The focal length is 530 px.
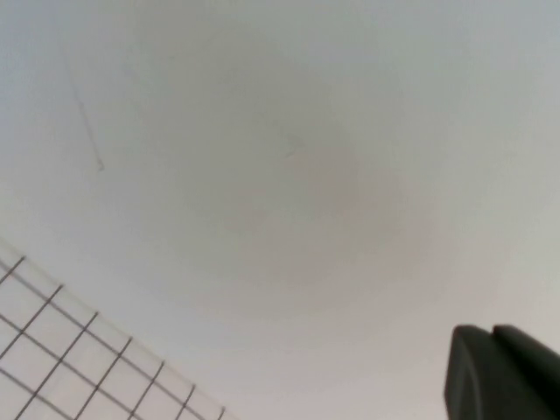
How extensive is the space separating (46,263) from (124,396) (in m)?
0.165

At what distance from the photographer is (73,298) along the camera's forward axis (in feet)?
1.858

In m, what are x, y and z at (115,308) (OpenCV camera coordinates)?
(-0.171, 0.101, 0.579)

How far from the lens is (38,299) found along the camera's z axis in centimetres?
55.3

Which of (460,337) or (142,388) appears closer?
(460,337)

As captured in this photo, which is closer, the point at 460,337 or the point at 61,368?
the point at 460,337

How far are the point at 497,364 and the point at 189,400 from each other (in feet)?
1.855

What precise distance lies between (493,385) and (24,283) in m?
0.545

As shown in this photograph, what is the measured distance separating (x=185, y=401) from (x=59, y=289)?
0.188 metres

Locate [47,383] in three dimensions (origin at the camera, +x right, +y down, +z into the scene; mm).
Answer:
(-223, 167, 529)

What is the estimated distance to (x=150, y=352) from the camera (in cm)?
60.3

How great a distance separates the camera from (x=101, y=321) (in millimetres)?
578

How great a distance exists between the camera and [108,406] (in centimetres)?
56.0

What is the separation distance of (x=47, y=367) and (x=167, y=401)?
0.138 m

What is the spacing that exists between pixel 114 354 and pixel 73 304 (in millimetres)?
72

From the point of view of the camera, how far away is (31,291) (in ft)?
1.806

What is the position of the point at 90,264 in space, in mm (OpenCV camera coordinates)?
(-187, 50, 545)

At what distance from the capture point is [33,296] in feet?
1.808

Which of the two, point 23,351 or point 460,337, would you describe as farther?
point 23,351

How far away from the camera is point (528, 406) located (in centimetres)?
8.0

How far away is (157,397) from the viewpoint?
595 mm
